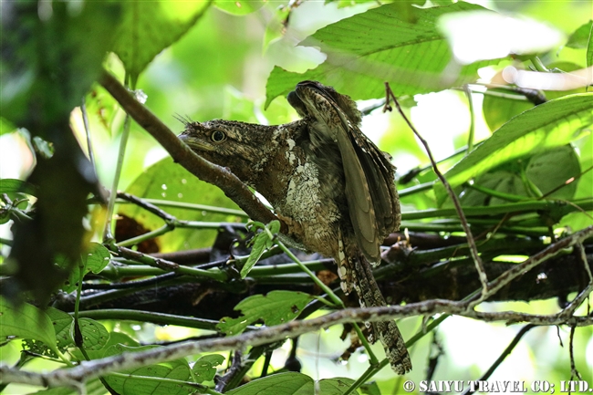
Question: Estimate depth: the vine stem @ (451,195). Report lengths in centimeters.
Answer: 46.9 cm, roughly.

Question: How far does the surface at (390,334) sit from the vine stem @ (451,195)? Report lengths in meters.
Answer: approx 0.169 m

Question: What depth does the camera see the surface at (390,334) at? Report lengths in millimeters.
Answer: Roughly 601 mm from the viewpoint.

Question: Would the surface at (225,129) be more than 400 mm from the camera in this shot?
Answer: Yes.

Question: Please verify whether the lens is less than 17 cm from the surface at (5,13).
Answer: No.

